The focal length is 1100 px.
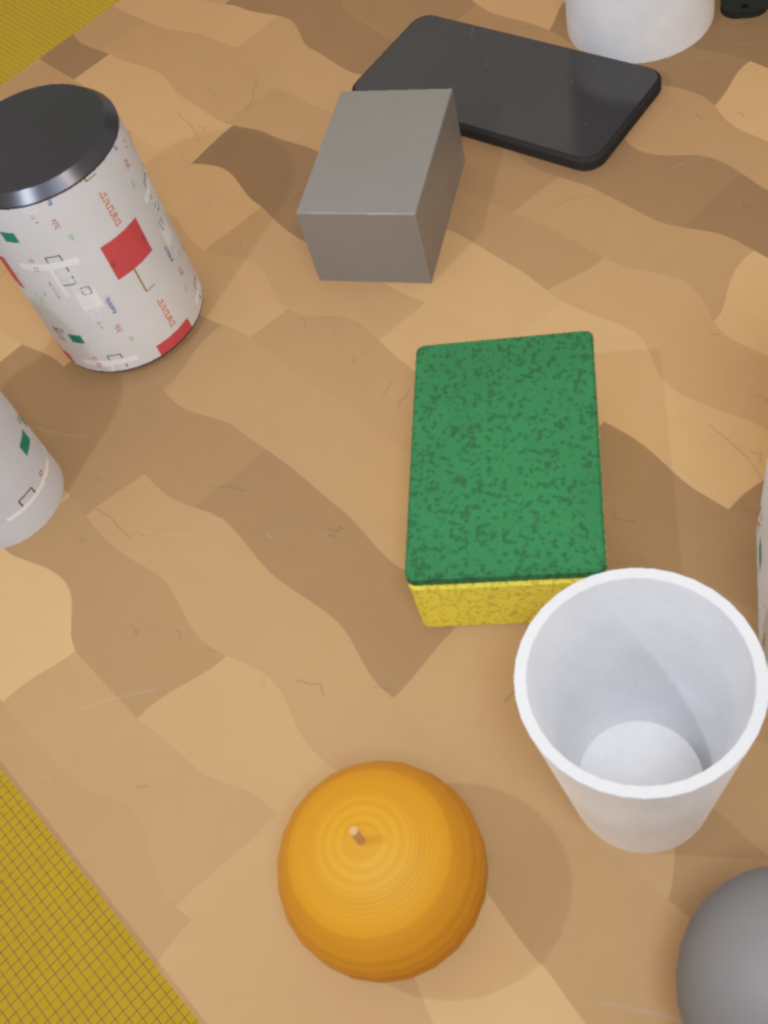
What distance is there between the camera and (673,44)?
0.56 m

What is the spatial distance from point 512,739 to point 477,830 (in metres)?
0.06

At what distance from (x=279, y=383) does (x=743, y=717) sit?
269mm

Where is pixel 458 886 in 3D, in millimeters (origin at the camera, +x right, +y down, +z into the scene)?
(21, 108, 316)

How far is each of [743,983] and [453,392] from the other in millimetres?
230

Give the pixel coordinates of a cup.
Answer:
(641, 701)

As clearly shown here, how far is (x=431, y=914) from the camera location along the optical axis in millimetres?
311

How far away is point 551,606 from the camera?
1.020 ft

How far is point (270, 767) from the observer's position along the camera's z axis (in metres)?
0.40

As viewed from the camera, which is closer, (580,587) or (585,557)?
(580,587)

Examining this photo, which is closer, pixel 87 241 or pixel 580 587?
pixel 580 587

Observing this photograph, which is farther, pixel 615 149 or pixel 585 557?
pixel 615 149

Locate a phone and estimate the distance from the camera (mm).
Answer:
(520, 89), 558 mm

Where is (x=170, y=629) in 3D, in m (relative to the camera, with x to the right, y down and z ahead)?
(-0.085, 0.047, 0.437)

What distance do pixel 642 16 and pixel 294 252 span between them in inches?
8.16

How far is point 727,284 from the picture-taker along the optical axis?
1.553 ft

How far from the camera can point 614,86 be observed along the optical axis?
544 mm

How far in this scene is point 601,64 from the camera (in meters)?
0.56

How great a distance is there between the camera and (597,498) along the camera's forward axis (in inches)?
15.11
